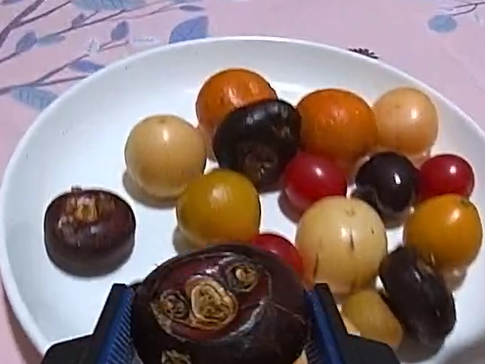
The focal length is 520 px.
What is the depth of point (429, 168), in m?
0.25
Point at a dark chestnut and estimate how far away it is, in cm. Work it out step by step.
Pixel: (218, 318)
Opposite edges: (137, 354), (305, 299)
Apparent size = √((305 - 137)² + (354 - 299)²) = 177 px
Physical size ≈ 3.9 cm
Distance from the camera = focal length × physical size / apparent size = 520 × 3.9 / 177 = 11.5 cm
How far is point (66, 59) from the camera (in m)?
0.37
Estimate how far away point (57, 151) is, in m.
0.26
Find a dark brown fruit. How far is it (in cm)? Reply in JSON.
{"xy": [419, 299], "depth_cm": 18.0}
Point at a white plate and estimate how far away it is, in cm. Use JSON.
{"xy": [73, 143], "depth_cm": 27.0}
